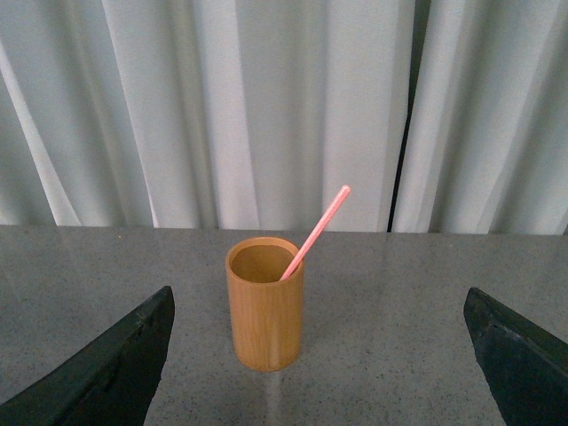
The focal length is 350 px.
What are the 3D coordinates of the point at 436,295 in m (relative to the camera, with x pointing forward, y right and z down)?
(0.500, 0.216, 0.111)

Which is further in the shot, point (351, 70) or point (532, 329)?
point (351, 70)

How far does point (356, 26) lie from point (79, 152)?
484 millimetres

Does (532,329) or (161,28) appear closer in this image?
(532,329)

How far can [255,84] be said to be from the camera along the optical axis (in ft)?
1.684

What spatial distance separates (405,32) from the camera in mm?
474

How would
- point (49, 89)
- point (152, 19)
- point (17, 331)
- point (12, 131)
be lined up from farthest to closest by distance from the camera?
1. point (12, 131)
2. point (49, 89)
3. point (152, 19)
4. point (17, 331)

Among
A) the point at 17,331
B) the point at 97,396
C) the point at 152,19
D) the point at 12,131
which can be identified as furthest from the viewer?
the point at 12,131

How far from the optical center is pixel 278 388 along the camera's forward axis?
1.227 ft

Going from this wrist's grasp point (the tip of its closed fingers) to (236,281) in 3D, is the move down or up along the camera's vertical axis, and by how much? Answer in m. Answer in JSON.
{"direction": "down", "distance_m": 0.038}

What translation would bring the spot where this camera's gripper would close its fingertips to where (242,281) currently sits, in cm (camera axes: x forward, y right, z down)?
(22.9, -4.7, 3.7)

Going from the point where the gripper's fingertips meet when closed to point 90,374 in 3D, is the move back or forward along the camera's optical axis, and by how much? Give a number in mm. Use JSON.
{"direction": "back", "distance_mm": 35}

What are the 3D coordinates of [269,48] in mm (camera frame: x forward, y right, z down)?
(492, -21, -237)

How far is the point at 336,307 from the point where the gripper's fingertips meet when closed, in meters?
0.397

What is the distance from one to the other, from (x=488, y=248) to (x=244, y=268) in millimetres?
450

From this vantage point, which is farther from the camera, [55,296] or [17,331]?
[55,296]

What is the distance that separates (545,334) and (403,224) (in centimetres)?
58.7

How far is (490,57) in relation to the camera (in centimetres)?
51.3

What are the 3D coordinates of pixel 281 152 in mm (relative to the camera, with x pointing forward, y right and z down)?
(584, -4, -108)

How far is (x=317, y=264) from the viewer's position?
0.565m

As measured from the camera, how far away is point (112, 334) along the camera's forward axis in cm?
7.7

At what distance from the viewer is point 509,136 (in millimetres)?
536

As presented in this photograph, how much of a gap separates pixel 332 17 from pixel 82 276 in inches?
20.69

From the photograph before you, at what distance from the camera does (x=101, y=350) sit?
0.237 ft

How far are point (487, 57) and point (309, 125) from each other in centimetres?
28.0

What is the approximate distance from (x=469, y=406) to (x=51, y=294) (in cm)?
55.3

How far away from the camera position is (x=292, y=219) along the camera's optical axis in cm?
66.6
